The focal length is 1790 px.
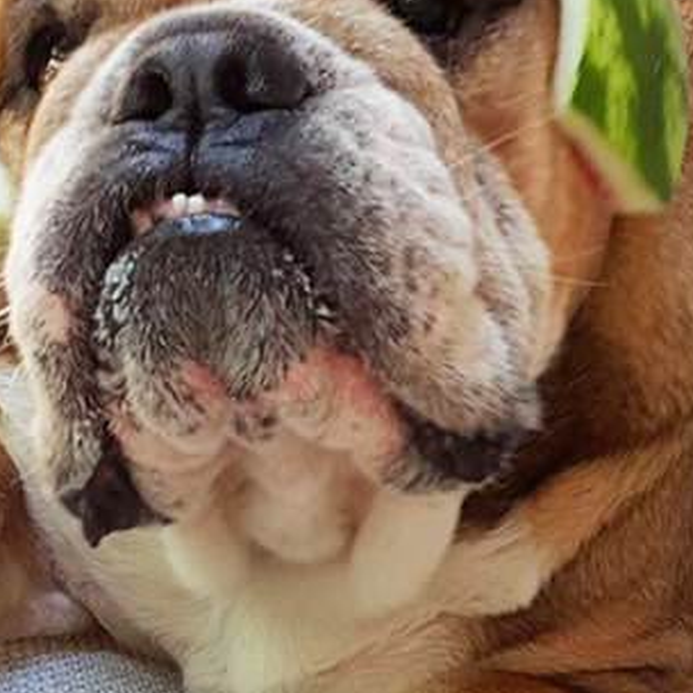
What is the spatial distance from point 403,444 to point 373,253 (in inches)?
3.4

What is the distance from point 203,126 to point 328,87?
5 cm

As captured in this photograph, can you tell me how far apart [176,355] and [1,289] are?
0.18 m

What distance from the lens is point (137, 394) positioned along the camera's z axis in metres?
0.68

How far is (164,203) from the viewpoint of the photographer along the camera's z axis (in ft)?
2.18

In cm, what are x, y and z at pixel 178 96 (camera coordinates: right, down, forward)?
(-6, -9, 67)

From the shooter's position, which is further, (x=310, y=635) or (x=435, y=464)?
(x=310, y=635)

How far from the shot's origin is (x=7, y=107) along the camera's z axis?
2.63 ft

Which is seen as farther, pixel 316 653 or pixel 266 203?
pixel 316 653

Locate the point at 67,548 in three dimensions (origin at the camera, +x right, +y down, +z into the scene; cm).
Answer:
(-14, 10, 92)

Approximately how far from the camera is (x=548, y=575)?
851 millimetres

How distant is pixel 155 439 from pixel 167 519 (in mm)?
62

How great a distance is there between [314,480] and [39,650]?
0.23 metres

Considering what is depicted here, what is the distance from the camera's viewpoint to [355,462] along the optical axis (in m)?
0.73

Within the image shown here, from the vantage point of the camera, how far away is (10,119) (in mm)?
801

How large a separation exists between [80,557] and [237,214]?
310 millimetres

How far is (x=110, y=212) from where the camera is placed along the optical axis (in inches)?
26.4

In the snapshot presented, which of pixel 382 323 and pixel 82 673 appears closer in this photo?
pixel 382 323

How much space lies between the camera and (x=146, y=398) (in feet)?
2.24

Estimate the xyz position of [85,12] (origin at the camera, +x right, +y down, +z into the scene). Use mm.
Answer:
(-111, -142, 755)

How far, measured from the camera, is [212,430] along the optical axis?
2.29 ft
